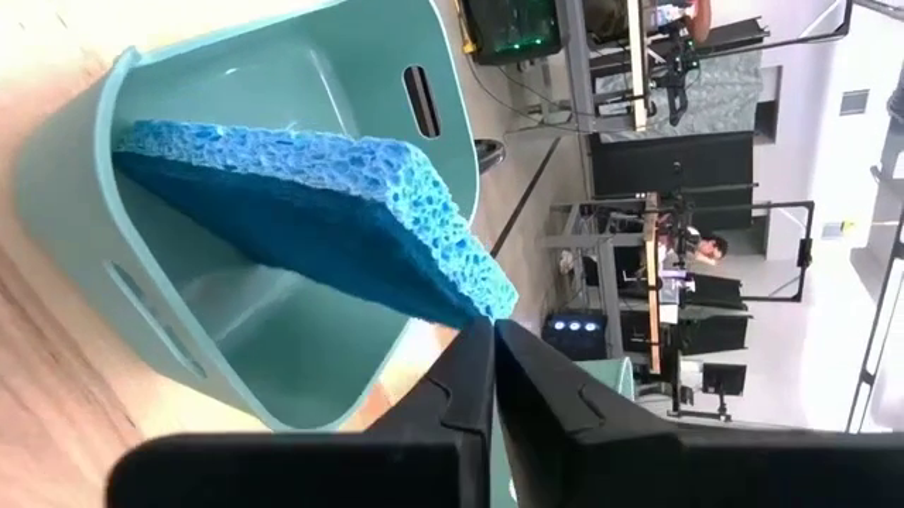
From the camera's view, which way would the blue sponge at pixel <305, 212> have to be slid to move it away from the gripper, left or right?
left
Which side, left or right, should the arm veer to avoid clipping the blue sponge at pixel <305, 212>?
right
